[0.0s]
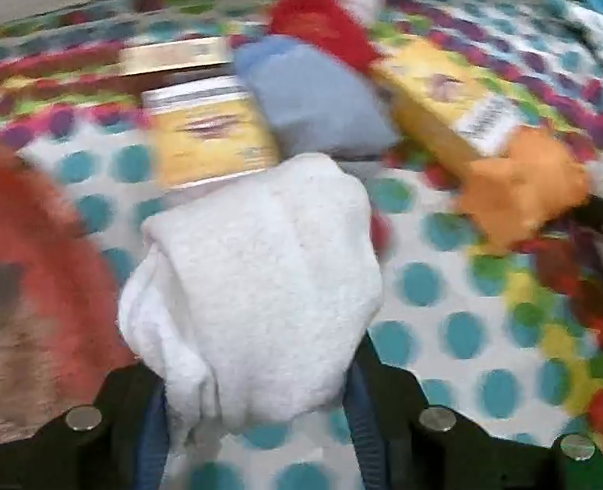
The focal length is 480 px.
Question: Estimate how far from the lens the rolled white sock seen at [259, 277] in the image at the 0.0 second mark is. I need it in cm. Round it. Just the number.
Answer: 10

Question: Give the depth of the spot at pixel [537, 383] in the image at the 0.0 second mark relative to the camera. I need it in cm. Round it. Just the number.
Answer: 21

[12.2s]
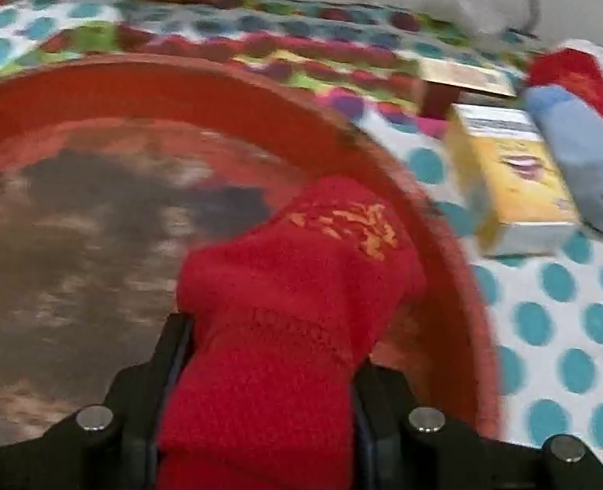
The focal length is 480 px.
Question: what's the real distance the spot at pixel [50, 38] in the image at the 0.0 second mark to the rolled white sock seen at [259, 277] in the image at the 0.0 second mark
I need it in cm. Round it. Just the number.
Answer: 32

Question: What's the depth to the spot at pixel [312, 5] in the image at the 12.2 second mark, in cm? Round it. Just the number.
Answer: 36

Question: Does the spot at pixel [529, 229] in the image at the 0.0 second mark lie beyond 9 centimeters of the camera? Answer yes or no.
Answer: yes

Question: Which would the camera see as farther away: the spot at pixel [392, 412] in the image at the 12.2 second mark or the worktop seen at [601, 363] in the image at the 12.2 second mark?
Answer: worktop seen at [601, 363] in the image at the 12.2 second mark

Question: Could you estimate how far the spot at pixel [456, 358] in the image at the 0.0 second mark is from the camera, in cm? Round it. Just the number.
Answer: 21

